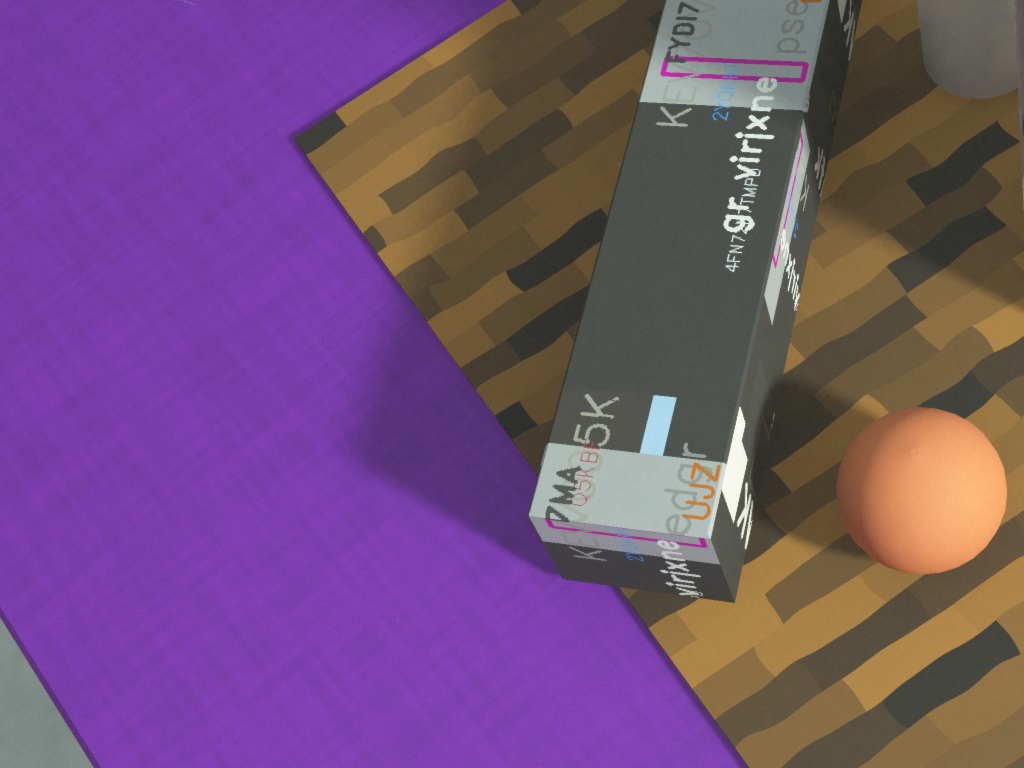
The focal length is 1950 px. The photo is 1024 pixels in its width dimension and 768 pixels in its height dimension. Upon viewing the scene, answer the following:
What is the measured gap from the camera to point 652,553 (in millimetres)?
468

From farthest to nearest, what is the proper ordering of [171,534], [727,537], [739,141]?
[171,534] → [739,141] → [727,537]

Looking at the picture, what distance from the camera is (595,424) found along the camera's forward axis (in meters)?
0.473

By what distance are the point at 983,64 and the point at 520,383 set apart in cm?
15.2

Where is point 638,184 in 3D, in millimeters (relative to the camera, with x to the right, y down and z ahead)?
(33, -52, 506)

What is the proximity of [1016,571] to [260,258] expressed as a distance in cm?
23.9

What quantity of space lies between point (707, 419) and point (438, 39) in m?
0.193

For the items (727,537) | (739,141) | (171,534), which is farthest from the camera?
(171,534)

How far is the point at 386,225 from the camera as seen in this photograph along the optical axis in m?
0.570

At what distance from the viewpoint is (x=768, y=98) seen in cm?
50.9

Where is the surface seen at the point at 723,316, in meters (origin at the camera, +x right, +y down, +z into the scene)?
(0.052, -0.017, 0.480)

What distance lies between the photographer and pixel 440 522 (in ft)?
1.703

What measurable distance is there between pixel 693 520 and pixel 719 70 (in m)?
0.132

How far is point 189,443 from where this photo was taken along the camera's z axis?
0.552 metres

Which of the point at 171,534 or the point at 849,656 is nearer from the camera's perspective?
the point at 849,656

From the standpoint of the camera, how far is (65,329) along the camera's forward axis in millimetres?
584

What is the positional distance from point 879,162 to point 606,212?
0.077 metres

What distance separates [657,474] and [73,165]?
24.9 centimetres

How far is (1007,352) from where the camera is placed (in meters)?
0.500

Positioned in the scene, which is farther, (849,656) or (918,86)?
(918,86)

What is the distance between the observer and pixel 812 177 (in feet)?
1.715

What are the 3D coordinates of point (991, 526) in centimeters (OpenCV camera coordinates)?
(11.2, 3.3, 45.3)

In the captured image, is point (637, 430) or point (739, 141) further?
point (739, 141)
